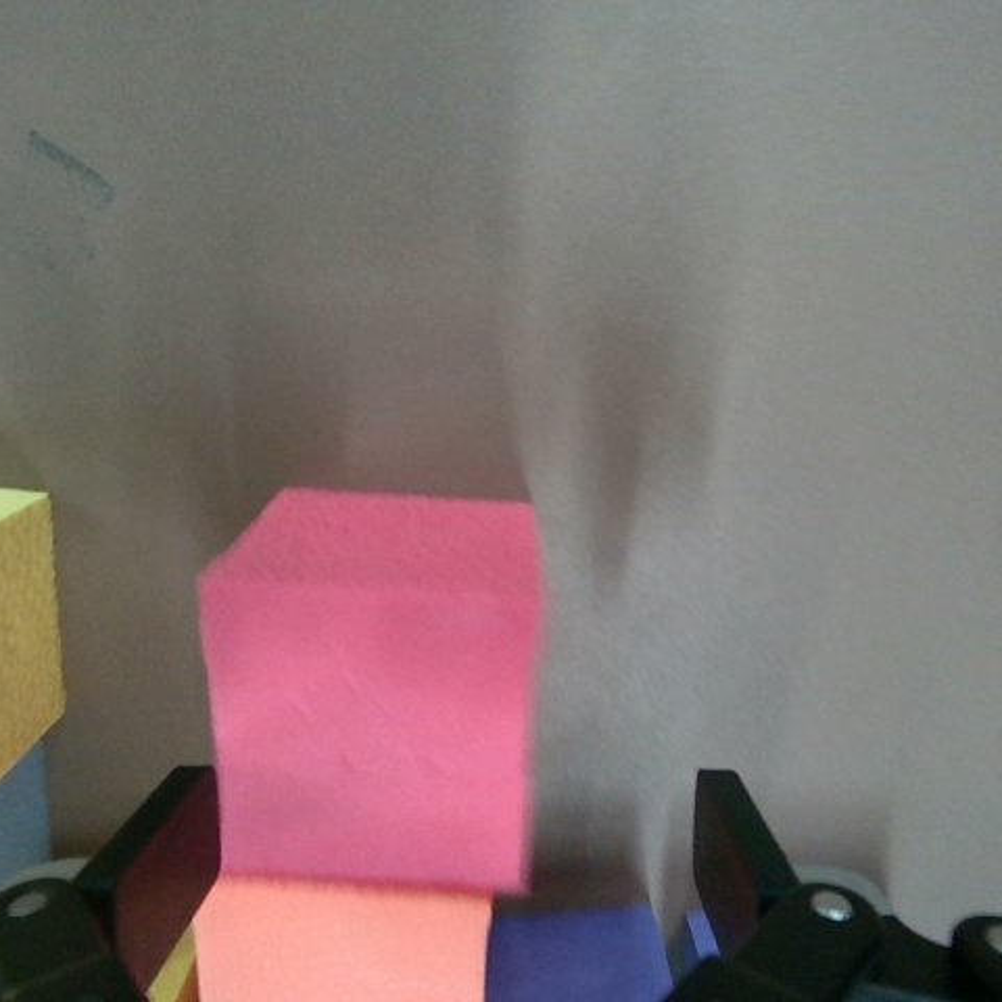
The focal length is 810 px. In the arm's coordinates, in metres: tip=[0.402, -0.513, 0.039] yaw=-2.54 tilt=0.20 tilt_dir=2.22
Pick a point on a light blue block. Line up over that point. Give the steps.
Light blue block: pixel (3, 836)
Where the gripper would land: (456, 816)
Error right in the picture ≈ -0.115 m
Error up in the picture ≈ -0.024 m
Picture right, in the arm's axes = (cos(yaw), sin(yaw)) = (cos(-2.54), sin(-2.54)) = (-0.824, -0.566)
Picture up, in the arm's axes = (-sin(yaw), cos(yaw)) = (0.566, -0.824)
Move = error right · picture right + error up · picture up = -0.115 · (-0.824, -0.566) + (-0.024) · (0.566, -0.824) = (0.081, 0.085) m
Goal = tip + move = (0.402, -0.513) + (0.081, 0.085) = (0.483, -0.428) m
Distance to move = √(0.081² + 0.085²) = 0.117 m
Lined up before the move (within 0.02 m)? 0.117 ≥ 0.02, so no
